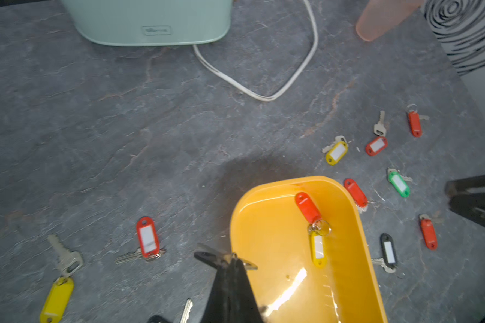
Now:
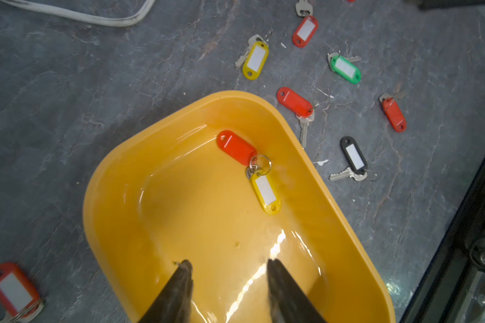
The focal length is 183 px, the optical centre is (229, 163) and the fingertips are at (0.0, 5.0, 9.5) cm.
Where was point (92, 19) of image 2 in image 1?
[245, 90]
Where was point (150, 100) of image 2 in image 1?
[261, 152]
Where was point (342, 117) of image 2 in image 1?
[387, 217]
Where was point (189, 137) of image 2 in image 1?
[280, 188]
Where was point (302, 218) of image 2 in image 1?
[339, 280]
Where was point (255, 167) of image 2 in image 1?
[316, 227]
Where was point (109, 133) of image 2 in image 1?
[231, 163]
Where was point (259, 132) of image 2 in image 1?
[329, 205]
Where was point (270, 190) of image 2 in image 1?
[321, 249]
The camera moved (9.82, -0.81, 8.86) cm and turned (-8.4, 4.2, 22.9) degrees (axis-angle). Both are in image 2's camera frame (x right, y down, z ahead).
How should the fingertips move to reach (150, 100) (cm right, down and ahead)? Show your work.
Same point in image 1: (261, 152)
Lens distortion: small
Corrected for the turn = (261, 152) rotated by (8.4, -4.2, -22.9) degrees = (236, 116)
Shift in x = 236 − 150 = 86 px
Pixels from centre = 236 − 229 = 7 px
Depth = (focal length × move right − pixels from centre × move ahead) / shift = (183 × 9.82 − 7 × 8.86) / 86 = (1797.06 − 62.02) / 86 = 1735.04 / 86 = 20.2 cm
Right of the camera ≈ -8.8 cm
Down from the camera ≈ -6.5 cm
Offset = (right, down, depth) − fingertips = (-8.8, -6.5, 20.2) − (0.0, 5.0, 9.5) = (-8.8, -11.5, 10.7) cm
Is that point where the fingertips would close? no
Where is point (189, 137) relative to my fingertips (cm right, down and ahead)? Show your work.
Same point in image 1: (280, 188)
Lens distortion: small
Corrected for the turn = (280, 188) rotated by (8.4, -4.2, -22.9) degrees = (266, 143)
Shift in x = 266 − 189 = 77 px
Pixels from centre = 266 − 229 = 37 px
Depth = (focal length × move right − pixels from centre × move ahead) / shift = (183 × 9.82 − 37 × 8.86) / 77 = (1797.06 − 327.82) / 77 = 1469.24 / 77 = 19.1 cm
Right of the camera ≈ -4.3 cm
Down from the camera ≈ -2.6 cm
Offset = (right, down, depth) − fingertips = (-4.3, -2.6, 19.1) − (0.0, 5.0, 9.5) = (-4.3, -7.6, 9.6) cm
Is that point where the fingertips would close? no
